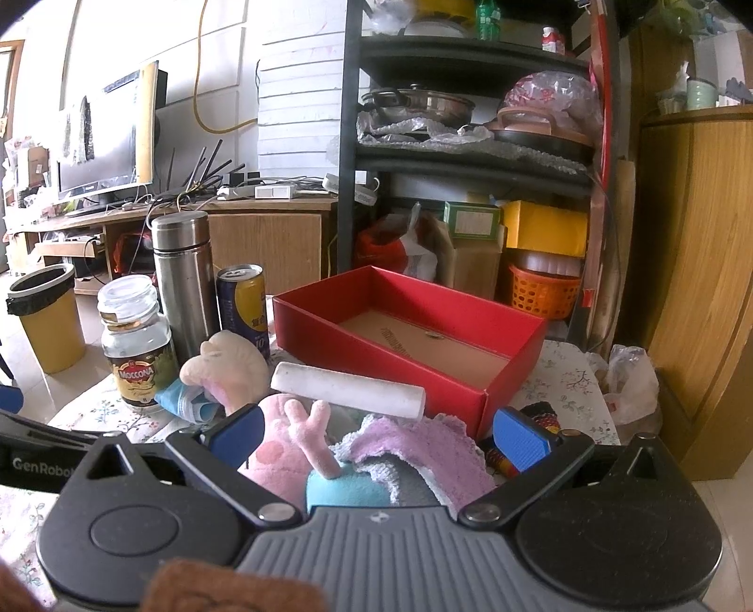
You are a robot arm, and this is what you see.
**Question:** Which word wrongly describes where the white roll is relative to the cream plush located at (231, 367), left or right?
**Answer:** Left

**Question:** Told to pick the object farther right in the photo, which should the robot choose: the white roll or the cream plush located at (231, 367)?
**Answer:** The white roll

